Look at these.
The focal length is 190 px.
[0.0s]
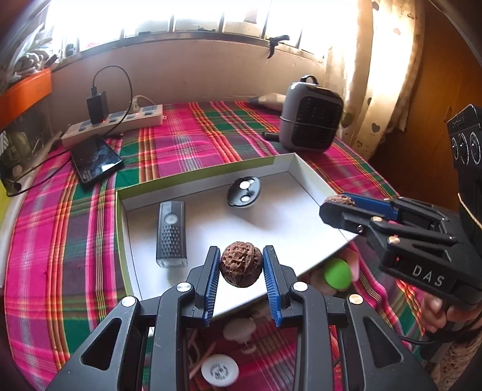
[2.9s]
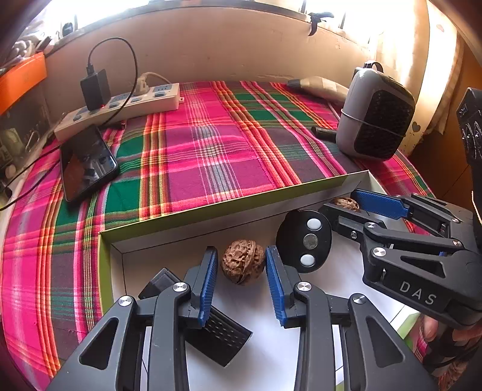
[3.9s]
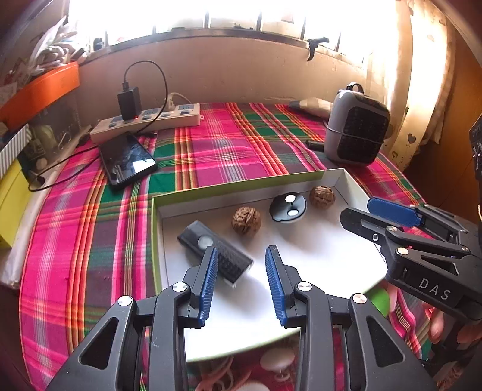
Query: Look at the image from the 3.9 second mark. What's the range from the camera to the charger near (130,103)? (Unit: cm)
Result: 29.1 centimetres
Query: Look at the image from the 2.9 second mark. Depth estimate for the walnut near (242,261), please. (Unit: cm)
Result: 10.7 centimetres
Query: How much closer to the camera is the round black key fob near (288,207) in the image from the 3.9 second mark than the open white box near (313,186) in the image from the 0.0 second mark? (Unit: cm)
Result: 5.1 centimetres
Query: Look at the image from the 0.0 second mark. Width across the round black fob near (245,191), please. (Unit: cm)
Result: 3.8 centimetres
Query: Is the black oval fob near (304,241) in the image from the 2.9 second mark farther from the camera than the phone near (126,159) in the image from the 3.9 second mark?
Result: no
